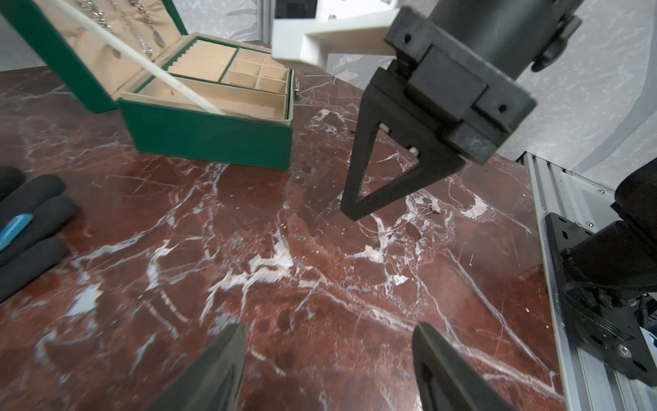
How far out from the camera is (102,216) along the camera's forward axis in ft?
0.667

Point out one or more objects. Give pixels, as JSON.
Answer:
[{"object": "thin jewelry chain", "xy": [376, 233]}]

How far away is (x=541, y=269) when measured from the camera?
0.911ft

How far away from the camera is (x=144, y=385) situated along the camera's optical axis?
0.457 ft

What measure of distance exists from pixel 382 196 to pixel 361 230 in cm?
11.1

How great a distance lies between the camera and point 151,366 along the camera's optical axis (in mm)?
145

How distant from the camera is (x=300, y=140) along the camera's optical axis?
0.352 meters

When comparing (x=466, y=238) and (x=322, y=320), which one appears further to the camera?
(x=466, y=238)

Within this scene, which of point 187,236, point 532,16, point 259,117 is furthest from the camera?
point 259,117

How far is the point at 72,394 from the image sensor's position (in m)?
0.130

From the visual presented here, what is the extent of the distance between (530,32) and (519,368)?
23.3cm

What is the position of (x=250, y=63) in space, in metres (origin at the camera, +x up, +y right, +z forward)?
(0.207, -0.121, 0.362)

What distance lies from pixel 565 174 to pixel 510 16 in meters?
0.535

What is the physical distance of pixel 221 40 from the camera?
384 millimetres

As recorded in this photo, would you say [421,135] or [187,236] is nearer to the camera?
[421,135]

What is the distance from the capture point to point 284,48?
0.141 meters

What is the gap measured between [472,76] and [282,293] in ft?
0.599

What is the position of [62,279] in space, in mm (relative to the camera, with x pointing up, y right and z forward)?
(-51, -191, 166)
